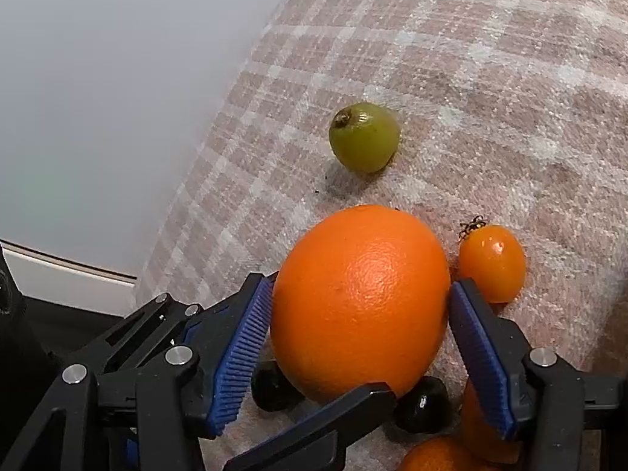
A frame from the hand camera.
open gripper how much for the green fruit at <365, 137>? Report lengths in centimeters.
3.4 centimeters

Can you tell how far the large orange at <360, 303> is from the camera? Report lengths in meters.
0.107 meters

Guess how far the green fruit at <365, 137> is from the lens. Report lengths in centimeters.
16.8 centimeters

